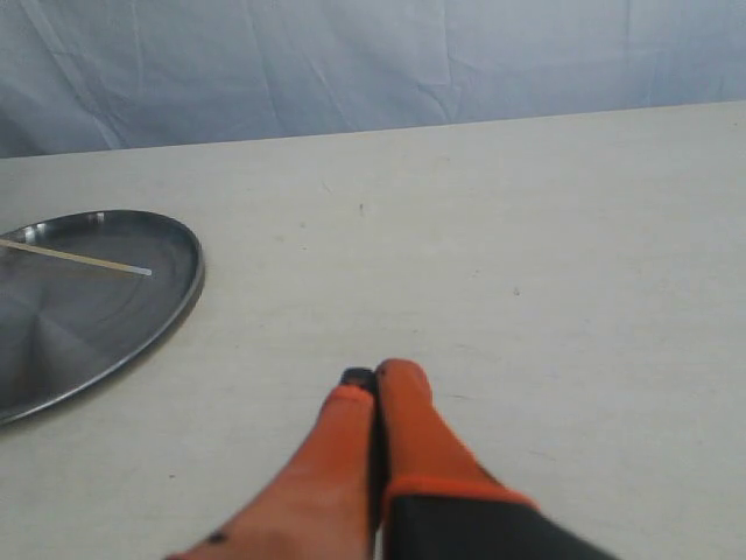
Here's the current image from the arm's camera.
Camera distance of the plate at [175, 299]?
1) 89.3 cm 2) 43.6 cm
2

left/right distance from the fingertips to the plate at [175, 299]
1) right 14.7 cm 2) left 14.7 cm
2

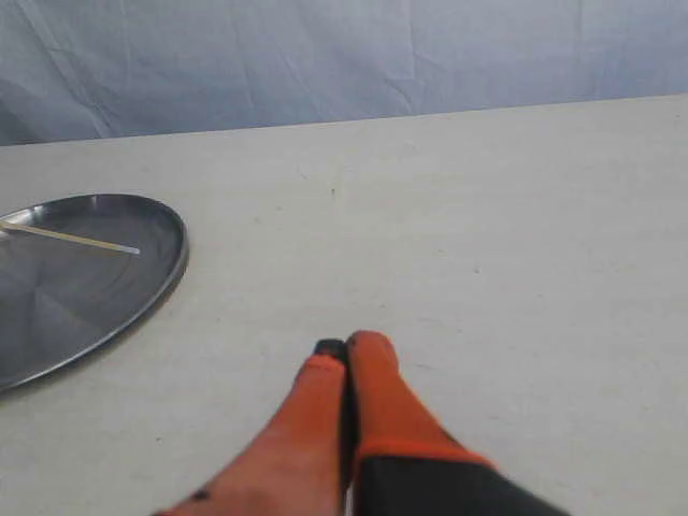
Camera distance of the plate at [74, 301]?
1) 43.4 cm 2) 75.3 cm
1

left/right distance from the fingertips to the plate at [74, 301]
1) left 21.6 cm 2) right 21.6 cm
1

